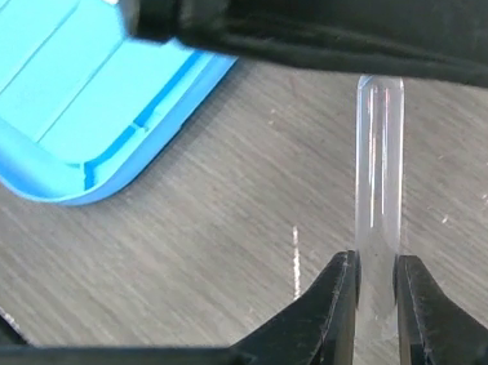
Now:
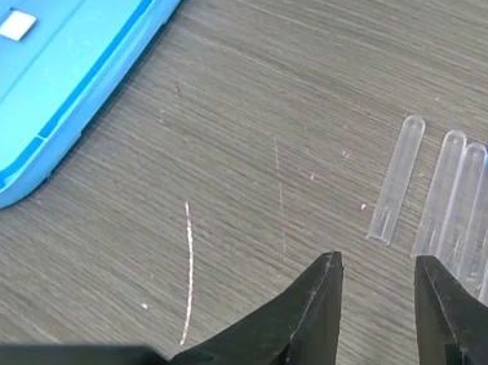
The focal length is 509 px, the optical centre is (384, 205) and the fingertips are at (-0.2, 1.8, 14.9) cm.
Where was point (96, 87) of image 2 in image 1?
[202, 76]
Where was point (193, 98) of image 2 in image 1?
[309, 100]
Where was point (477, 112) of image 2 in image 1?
out of view
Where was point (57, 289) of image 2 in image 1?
[145, 307]
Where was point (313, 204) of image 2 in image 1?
[443, 254]
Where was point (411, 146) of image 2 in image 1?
out of view
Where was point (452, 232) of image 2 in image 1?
out of view
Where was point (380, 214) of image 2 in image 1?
out of view
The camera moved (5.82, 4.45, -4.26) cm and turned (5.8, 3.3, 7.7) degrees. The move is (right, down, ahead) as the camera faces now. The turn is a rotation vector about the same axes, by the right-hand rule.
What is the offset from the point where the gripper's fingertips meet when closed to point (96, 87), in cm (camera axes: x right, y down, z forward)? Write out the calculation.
Match in image 1: (202, 76)
Lens distortion: small
Corrected for the turn = (202, 76) rotated by (-5.8, -3.3, -7.7) degrees = (159, 155)
Disparity in y = 155 − 87 = 68 px
Pixels from centre = 155 − 205 = -50 px
Depth = (focal length × move down − pixels from centre × move ahead) ÷ disparity = (509 × 4.45 − (-50) × (-4.26)) ÷ 68 = (2265.05 − 213) ÷ 68 = 2052.05 ÷ 68 = 30.2 cm
Right of the camera ≈ -17.3 cm
Down from the camera ≈ -7.2 cm
From the fingertips = (right, down, depth) − fingertips = (-17.3, -7.2, 30.2) − (-0.2, 1.8, 14.9) = (-17.1, -9.0, 15.3) cm
If I closed now, would that point be between the fingertips? no
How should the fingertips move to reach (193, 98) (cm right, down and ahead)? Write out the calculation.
Match in image 1: (309, 100)
Lens distortion: small
Corrected for the turn = (309, 100) rotated by (-5.8, -3.3, -7.7) degrees = (270, 165)
Disparity in x = 270 − 193 = 77 px
Pixels from centre = 270 − 384 = -114 px
Depth = (focal length × move right − pixels from centre × move ahead) ÷ disparity = (509 × 5.82 − (-114) × (-4.26)) ÷ 77 = (2962.38 − 485.64) ÷ 77 = 2476.74 ÷ 77 = 32.2 cm
Right of the camera = (x − centre x) × depth ÷ focal length = (193 − 384) × 32.2 ÷ 509 = -12.1 cm
Down from the camera = (y − centre y) × depth ÷ focal length = (98 − 205) × 32.2 ÷ 509 = -6.8 cm
From the fingertips = (right, down, depth) − fingertips = (-12.1, -6.8, 32.2) − (-0.2, 1.8, 14.9) = (-11.9, -8.6, 17.3) cm
If I closed now, would that point be between the fingertips? no
